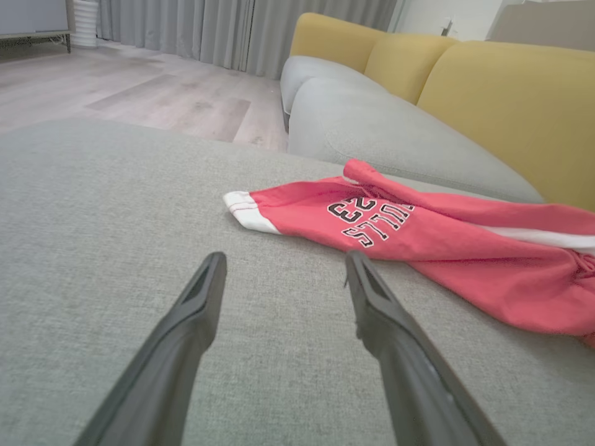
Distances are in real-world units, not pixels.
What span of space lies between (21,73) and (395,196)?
2.262 meters

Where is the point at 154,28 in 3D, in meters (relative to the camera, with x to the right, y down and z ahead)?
(-1.501, -2.049, 3.145)

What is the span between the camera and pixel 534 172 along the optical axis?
818 mm

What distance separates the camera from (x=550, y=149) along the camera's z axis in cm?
78.8

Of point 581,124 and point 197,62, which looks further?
point 197,62

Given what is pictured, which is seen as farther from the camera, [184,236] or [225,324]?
[184,236]

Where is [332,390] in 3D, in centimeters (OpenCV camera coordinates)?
(1.7, 8.4, 14.7)

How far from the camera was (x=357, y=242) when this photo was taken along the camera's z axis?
0.736 feet

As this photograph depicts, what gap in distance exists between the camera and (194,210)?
0.784ft

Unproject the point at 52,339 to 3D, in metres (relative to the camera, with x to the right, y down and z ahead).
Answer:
(-0.117, 0.055, 0.134)

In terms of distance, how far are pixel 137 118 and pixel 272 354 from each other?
1.580 m

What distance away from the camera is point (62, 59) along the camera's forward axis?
6.764 ft

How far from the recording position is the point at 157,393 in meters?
0.056

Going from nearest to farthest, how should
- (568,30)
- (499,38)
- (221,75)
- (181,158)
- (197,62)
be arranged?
(181,158)
(568,30)
(499,38)
(221,75)
(197,62)

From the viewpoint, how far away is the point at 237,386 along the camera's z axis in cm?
13.8

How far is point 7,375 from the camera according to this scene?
117 mm

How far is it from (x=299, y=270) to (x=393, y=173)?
473 mm

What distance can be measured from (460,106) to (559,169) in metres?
0.571

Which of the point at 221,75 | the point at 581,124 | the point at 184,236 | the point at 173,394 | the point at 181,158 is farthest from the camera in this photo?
the point at 221,75

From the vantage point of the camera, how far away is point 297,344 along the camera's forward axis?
16.2cm

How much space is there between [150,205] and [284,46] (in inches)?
140.37

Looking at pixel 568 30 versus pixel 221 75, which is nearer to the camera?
pixel 568 30

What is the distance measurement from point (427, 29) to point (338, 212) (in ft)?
8.863
